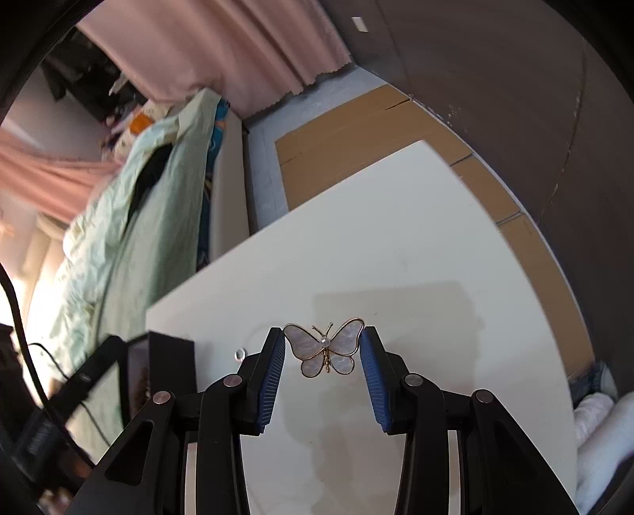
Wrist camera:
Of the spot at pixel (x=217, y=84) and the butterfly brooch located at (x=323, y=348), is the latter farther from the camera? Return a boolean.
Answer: False
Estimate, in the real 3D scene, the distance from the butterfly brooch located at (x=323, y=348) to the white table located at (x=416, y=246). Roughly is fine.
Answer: Approximately 93 millimetres.
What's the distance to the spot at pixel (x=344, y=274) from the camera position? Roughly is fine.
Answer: Approximately 178 millimetres.
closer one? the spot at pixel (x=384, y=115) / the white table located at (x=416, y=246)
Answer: The white table located at (x=416, y=246).
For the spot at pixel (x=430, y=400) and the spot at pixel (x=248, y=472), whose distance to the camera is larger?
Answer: The spot at pixel (x=248, y=472).
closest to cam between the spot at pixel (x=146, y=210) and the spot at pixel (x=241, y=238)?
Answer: The spot at pixel (x=146, y=210).
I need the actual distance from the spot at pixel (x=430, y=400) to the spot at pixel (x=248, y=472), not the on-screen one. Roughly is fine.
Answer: Approximately 188 millimetres.
